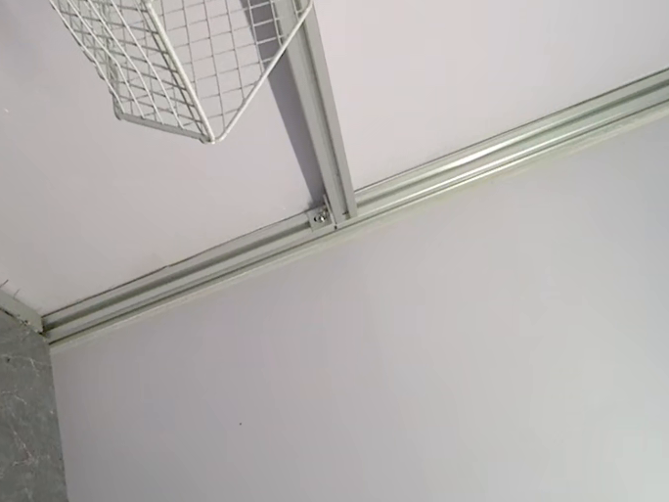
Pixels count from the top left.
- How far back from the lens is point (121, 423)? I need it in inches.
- approx. 30.8 in
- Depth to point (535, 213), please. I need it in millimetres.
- approx. 825 mm
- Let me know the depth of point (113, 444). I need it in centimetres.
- approx. 77.3 cm
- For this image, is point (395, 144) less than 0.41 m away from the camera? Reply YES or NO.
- NO
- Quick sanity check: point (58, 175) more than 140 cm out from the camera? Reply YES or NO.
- NO
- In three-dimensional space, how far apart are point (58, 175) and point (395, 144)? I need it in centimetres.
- approx. 37.1 cm
